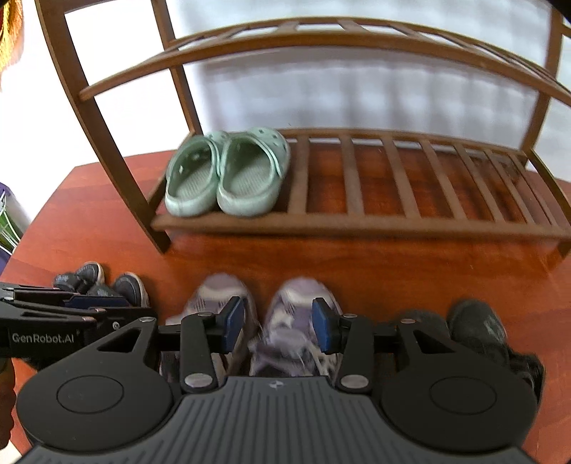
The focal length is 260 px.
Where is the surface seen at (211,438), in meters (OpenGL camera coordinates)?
(-0.012, -0.037, -0.038)

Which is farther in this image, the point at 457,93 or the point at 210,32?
the point at 457,93

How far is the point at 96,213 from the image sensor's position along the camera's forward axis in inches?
17.81

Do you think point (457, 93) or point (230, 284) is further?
point (457, 93)

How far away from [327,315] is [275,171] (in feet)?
0.781

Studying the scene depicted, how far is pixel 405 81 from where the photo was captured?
36.0 cm

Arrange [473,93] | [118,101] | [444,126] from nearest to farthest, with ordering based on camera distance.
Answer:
[473,93]
[444,126]
[118,101]

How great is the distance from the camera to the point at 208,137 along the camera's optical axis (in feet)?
1.066

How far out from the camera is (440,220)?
0.279m

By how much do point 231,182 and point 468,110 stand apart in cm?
45.0

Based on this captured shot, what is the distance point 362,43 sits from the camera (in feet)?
0.438

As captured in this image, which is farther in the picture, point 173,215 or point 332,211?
point 332,211

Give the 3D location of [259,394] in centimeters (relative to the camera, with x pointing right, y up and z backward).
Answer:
(-0.4, -3.5, -5.2)

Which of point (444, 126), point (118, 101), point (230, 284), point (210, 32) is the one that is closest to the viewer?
point (230, 284)

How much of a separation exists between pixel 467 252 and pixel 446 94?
11.19 inches

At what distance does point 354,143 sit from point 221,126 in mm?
266

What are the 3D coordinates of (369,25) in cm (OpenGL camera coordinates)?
(12.3, 29.0, -25.8)

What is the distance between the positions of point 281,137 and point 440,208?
0.266 m

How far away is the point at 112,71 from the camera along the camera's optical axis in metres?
0.398

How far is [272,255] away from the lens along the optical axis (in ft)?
1.121

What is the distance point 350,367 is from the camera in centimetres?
6.1

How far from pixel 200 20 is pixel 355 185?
373mm

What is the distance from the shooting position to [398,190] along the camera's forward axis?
12.60 inches
